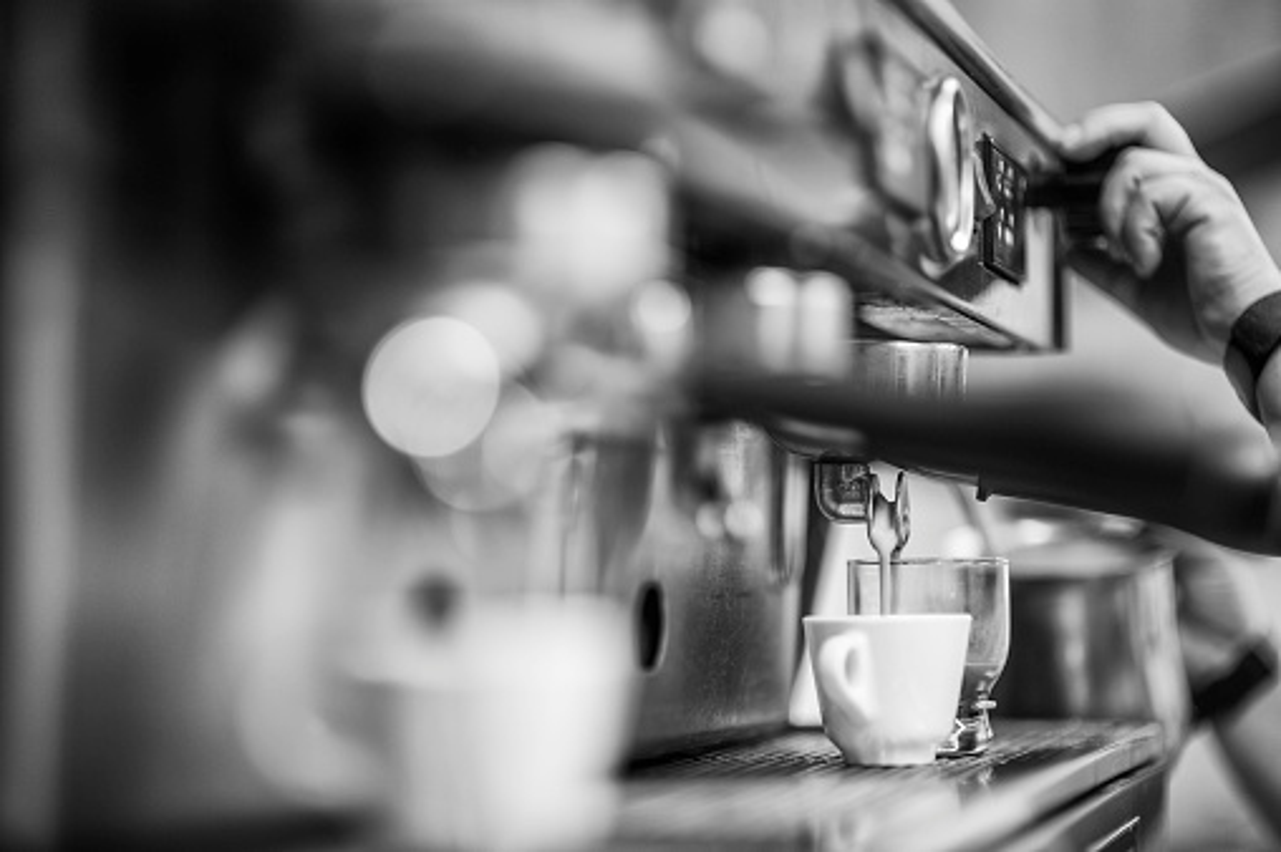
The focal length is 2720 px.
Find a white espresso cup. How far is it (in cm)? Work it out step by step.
Pixel: (888, 681)
Edges: (851, 762), (919, 616)
Span in pixels = √((919 − 851)² + (762 − 616)²) = 161 px
Actual span ≈ 6.1 cm
Distance from the camera = focal length × actual span ÷ span in pixels = 2720 × 6.1 ÷ 161 = 103.1 cm
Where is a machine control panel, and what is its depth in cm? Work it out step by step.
Pixel: (1004, 213)
Edges: (989, 137), (1012, 281)
Span in pixels = √((1012 − 989)² + (281 − 137)²) = 146 px
Actual span ≈ 6.3 cm
Distance from the camera = focal length × actual span ÷ span in pixels = 2720 × 6.3 ÷ 146 = 117.4 cm
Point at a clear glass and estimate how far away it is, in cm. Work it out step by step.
Pixel: (951, 598)
Edges: (916, 560), (992, 734)
Span in pixels = √((992 − 916)² + (734 − 560)²) = 190 px
Actual span ≈ 7.9 cm
Distance from the camera = focal length × actual span ÷ span in pixels = 2720 × 7.9 ÷ 190 = 113.1 cm
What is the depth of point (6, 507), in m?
0.78
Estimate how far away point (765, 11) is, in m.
0.96
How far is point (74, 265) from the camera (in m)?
0.79
